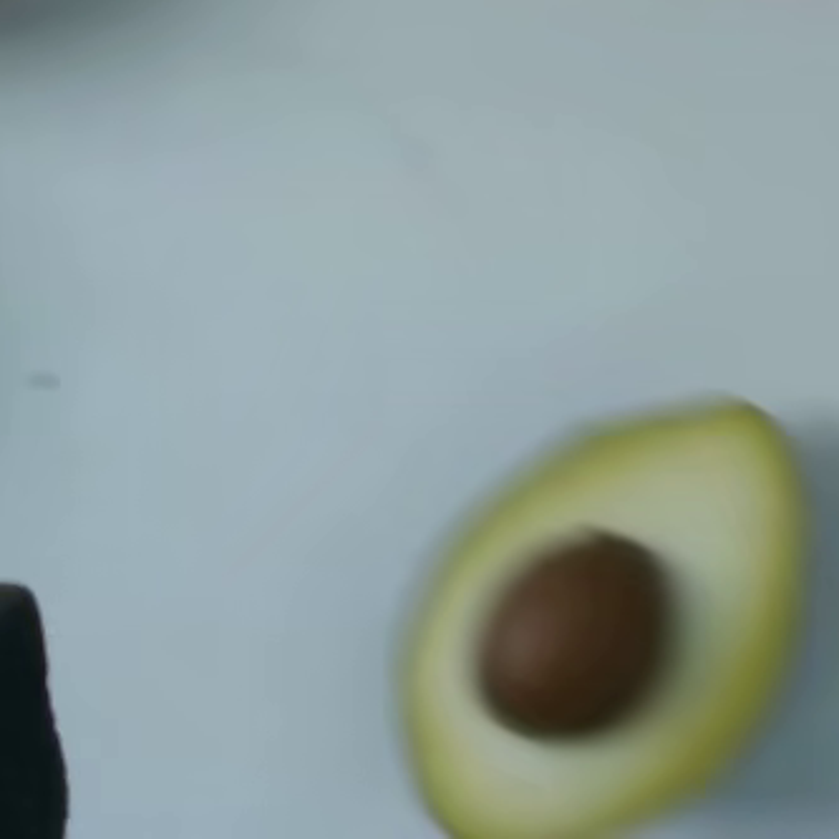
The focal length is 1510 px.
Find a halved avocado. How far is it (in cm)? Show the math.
Pixel: (605, 623)
Endpoints: (416, 619), (797, 619)
Apparent span = 797 - 416 = 381 px
Actual span ≈ 6.9 cm
Depth = focal length * actual span / apparent span = 1510 * 6.9 / 381 = 27.3 cm
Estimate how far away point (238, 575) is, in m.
0.313
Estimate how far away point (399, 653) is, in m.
0.309
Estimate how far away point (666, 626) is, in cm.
26.4
